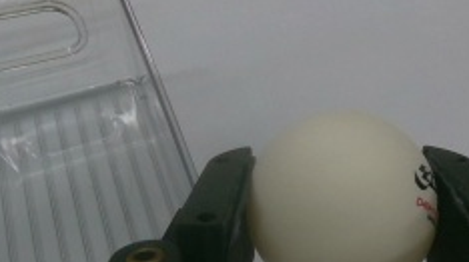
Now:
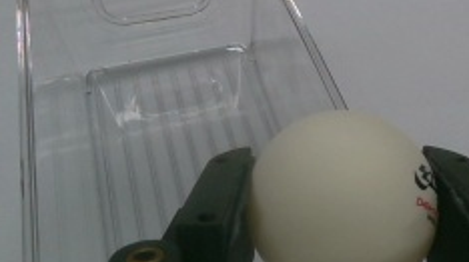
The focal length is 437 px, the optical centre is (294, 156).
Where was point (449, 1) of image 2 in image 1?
[344, 21]
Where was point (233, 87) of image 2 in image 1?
[120, 124]
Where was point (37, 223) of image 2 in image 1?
out of view
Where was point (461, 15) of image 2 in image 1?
[355, 35]
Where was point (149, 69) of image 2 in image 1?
[31, 111]
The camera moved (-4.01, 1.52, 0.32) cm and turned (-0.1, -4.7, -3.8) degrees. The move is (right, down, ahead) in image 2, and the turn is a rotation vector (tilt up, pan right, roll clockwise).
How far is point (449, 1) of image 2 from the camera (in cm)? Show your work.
Same point in image 1: (344, 21)
Lens distortion: small
Corrected for the turn = (344, 21) rotated by (0.1, 4.7, 3.8) degrees = (390, 23)
Parallax in x = 390 − 449 = -59 px
Pixels from centre = 390 − 294 = 96 px
Depth = (focal length × move right − pixels from centre × move ahead) ÷ parallax = (437 × (-4.01) − 96 × 0.32) ÷ (-59) = (-1752.37 − 30.72) ÷ (-59) = -1783.09 ÷ (-59) = 30.2 cm
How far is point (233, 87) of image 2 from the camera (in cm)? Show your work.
Same point in image 1: (120, 124)
Lens distortion: small
Corrected for the turn = (120, 124) rotated by (0.1, 4.7, 3.8) degrees = (163, 114)
Parallax in x = 163 − 233 = -70 px
Pixels from centre = 163 − 294 = -131 px
Depth = (focal length × move right − pixels from centre × move ahead) ÷ parallax = (437 × (-4.01) − (-131) × 0.32) ÷ (-70) = (-1752.37 − (-41.92)) ÷ (-70) = -1710.45 ÷ (-70) = 24.4 cm
